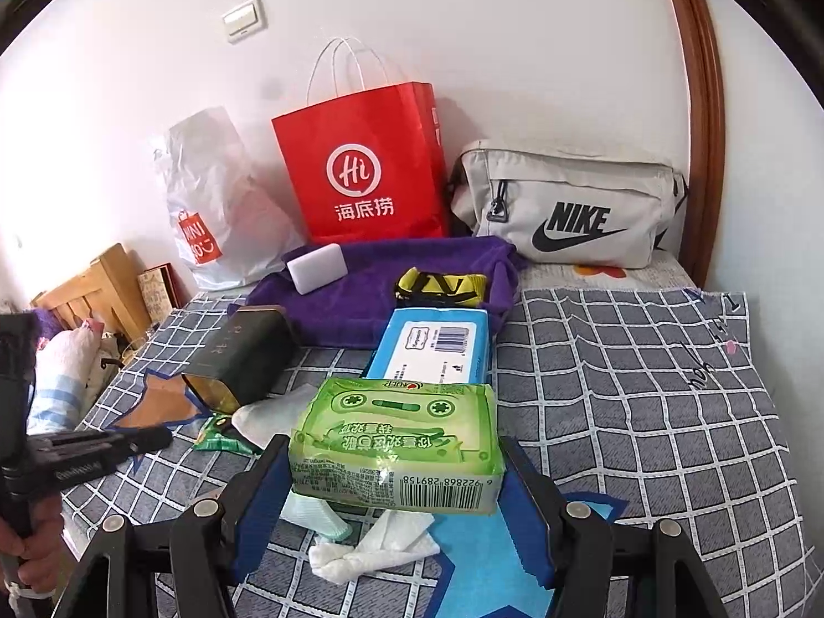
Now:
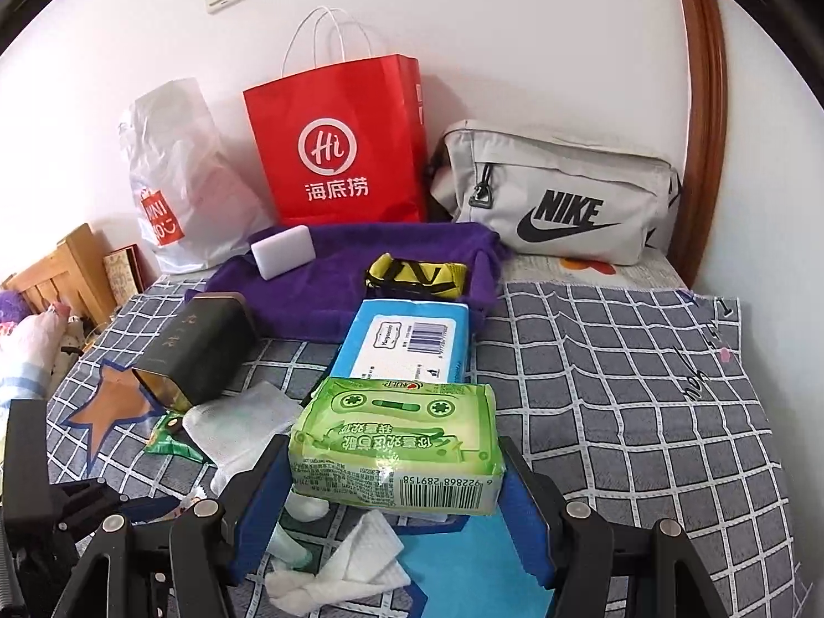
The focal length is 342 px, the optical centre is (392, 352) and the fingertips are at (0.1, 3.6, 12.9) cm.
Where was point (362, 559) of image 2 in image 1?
[398, 531]
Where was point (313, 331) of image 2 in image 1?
[349, 339]
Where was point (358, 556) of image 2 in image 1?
[393, 528]
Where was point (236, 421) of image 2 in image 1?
[282, 419]
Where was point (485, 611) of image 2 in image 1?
[506, 577]
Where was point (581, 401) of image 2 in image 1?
[590, 392]
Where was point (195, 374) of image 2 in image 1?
[242, 378]
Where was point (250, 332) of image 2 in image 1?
[290, 341]
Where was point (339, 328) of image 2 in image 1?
[373, 335]
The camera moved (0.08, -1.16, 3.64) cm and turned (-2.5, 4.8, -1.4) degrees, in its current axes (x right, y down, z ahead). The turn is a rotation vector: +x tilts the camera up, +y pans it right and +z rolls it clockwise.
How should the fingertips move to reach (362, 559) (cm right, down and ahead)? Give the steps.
Match in image 1: (398, 531)
Lens distortion: too large to triangulate
Depth ≈ 17.4 cm
Right of the camera ≈ -1.7 cm
Down from the camera ≈ 12.2 cm
Offset = (right, down, depth) - fingertips = (-1.7, 12.2, 17.4) - (0.1, 3.6, 12.9) = (-1.8, 8.6, 4.5) cm
Between the fingers? no
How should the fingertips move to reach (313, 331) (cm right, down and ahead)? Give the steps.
Match in image 1: (349, 339)
Lens distortion: small
Corrected for the turn = (349, 339) rotated by (2.5, -4.8, 1.4) degrees = (320, 322)
Shift in y = 322 - 331 = -9 px, too small to triangulate
Depth ≈ 32.8 cm
Right of the camera ≈ -7.8 cm
Down from the camera ≈ -2.0 cm
Offset = (right, down, depth) - fingertips = (-7.8, -2.0, 32.8) - (0.1, 3.6, 12.9) = (-7.9, -5.6, 19.9) cm
Between the fingers? no
